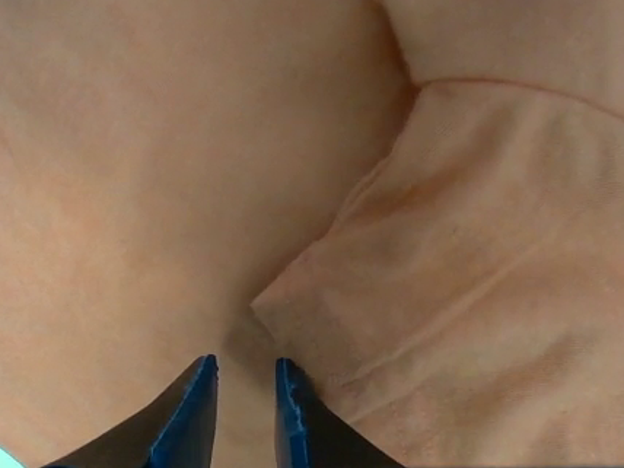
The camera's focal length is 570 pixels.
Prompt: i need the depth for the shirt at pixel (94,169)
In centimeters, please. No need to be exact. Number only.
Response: 15

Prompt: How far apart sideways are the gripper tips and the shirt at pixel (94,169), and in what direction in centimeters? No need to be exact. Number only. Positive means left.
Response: 4

